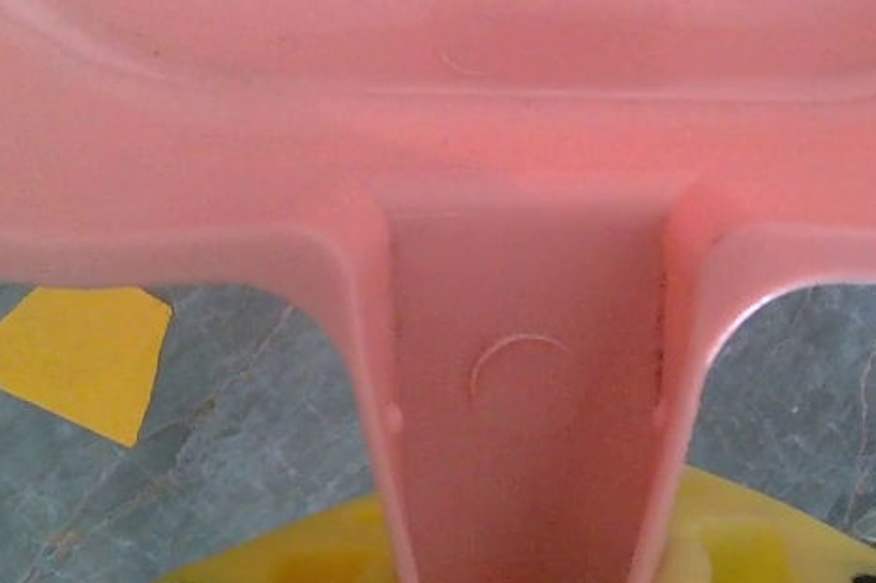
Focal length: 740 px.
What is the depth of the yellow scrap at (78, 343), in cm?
26.9
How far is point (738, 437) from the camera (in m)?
0.395
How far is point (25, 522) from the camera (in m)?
0.270
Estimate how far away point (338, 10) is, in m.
0.072
